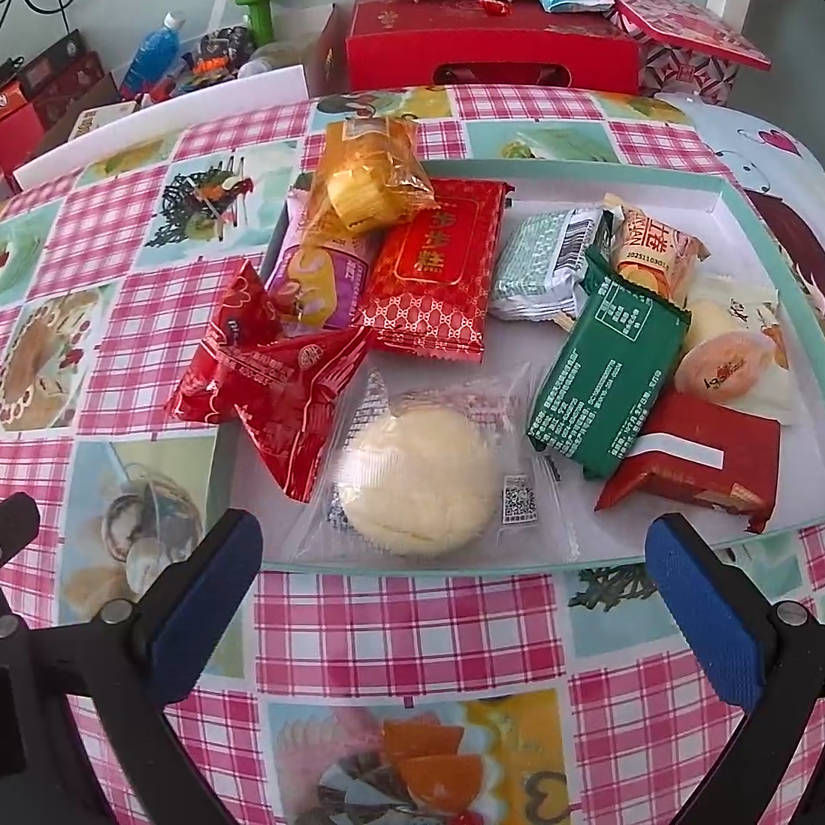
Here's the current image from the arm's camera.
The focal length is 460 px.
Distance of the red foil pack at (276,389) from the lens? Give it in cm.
15.4cm
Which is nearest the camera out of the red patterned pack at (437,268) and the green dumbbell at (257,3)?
the red patterned pack
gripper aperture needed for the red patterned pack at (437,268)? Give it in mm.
56mm
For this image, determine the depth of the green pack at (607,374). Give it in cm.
16.8cm
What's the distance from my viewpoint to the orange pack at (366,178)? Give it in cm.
19.4cm
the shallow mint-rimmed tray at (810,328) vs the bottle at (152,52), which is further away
the bottle
